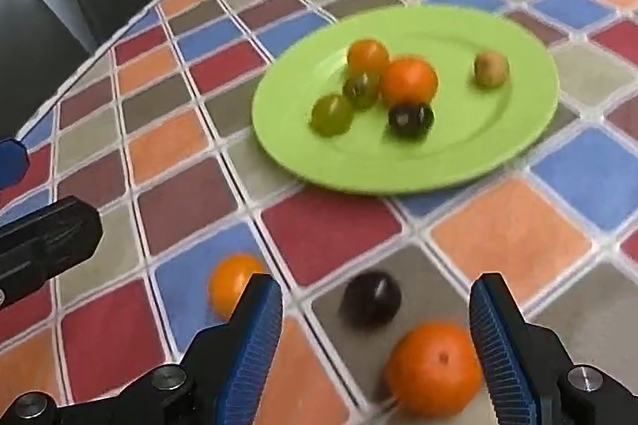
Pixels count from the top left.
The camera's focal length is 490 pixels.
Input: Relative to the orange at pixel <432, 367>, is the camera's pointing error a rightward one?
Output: no
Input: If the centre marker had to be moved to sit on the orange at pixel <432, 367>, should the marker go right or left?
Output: right
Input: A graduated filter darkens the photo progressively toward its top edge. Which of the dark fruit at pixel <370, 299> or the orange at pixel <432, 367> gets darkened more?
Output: the dark fruit
